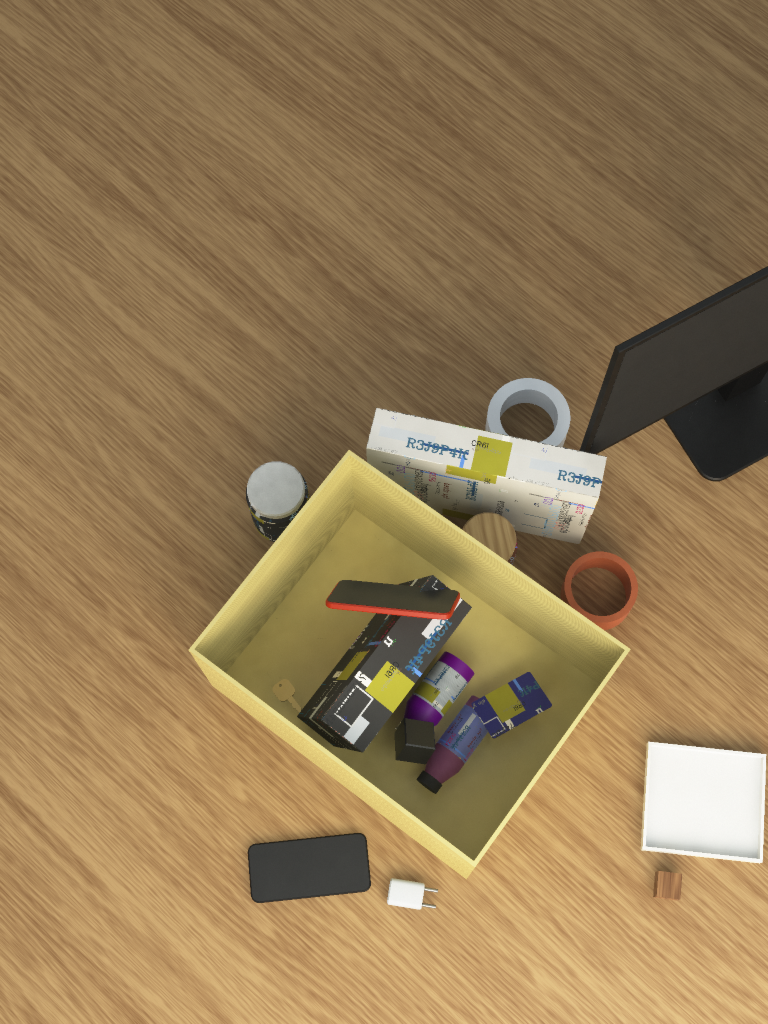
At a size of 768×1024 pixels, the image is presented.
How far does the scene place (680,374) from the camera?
1.701 metres

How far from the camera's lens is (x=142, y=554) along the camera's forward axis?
1.943m

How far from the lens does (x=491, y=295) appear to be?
6.716 ft

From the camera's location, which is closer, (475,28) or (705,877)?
(705,877)

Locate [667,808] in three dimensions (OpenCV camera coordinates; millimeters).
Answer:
(351, 367, 1836)

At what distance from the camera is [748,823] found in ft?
6.001

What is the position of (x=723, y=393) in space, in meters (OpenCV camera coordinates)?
(0.453, -0.158, 1.979)

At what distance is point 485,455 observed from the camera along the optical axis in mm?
1766

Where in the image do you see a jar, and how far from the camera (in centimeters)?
(275,497), 184.1 centimeters

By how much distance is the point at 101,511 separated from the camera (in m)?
1.961

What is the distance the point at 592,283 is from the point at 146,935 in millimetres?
1041

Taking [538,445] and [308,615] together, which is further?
[308,615]

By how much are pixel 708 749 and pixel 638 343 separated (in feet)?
1.938

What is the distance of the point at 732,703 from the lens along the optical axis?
1.876 meters

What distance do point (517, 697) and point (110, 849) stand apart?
21.12 inches

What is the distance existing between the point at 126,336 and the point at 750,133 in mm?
930

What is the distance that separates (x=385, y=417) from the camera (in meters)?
1.782

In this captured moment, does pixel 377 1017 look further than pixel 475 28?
No
